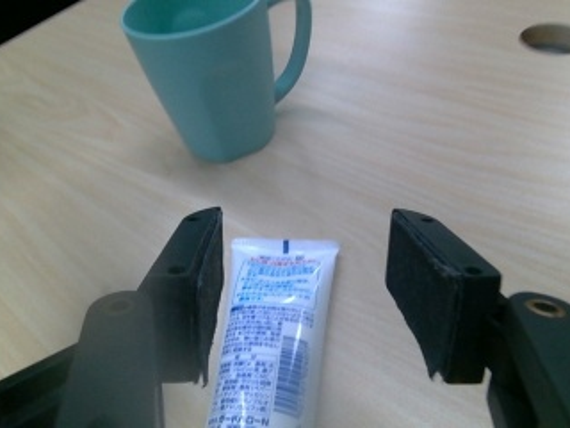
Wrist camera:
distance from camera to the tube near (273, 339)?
6.6 inches
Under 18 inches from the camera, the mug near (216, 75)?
yep
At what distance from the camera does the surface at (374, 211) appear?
9.3 inches
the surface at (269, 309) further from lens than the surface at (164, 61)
nope
